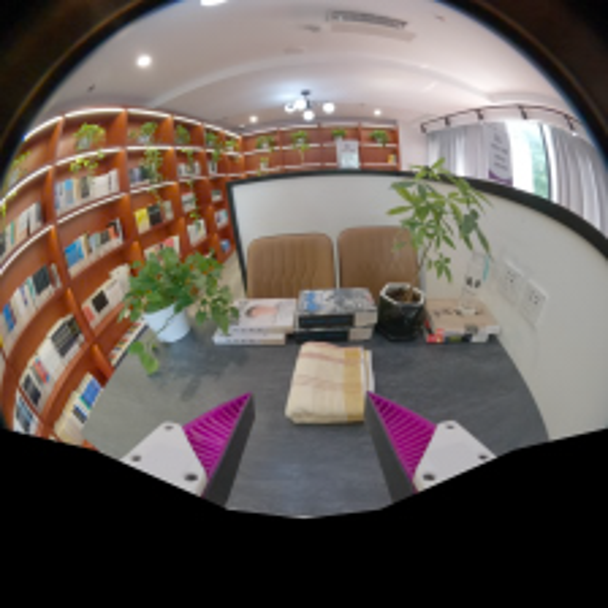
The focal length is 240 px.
- the surface at <118, 226> distance to camera (meters): 1.4
- spatial distance the surface at <400, 270> to the surface at <278, 204> (meters): 0.9
- spatial distance the surface at <441, 302> to the surface at <435, 128> (meters): 4.2
- camera-nearest of the surface at <435, 128> and the surface at <400, 270>: surface at <400, 270>
- sensor-to-surface at <441, 302> distance (meters): 0.6
- shallower of the surface at <294, 454> and the surface at <232, 272>: surface at <294, 454>
- depth at the surface at <278, 204> (meters): 1.5
